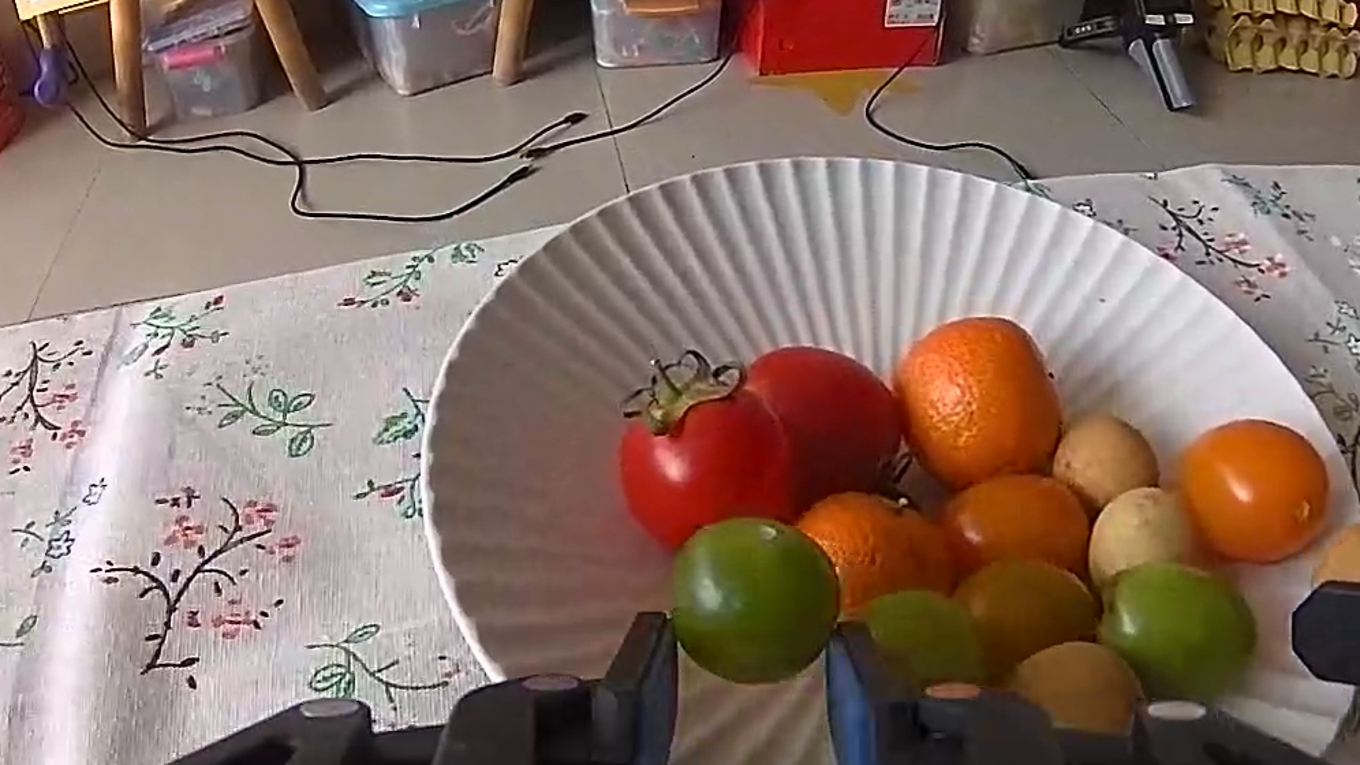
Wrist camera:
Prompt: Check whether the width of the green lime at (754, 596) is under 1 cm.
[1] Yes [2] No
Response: 2

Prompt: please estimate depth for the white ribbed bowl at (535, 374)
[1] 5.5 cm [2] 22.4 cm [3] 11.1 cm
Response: 2

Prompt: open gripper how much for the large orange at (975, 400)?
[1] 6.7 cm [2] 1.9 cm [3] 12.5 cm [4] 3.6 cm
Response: 4

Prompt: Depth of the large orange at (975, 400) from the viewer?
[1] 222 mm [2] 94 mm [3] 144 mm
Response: 1

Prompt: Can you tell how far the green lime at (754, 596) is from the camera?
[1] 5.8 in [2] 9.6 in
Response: 1

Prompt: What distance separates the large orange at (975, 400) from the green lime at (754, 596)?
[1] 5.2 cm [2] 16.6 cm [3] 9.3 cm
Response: 3

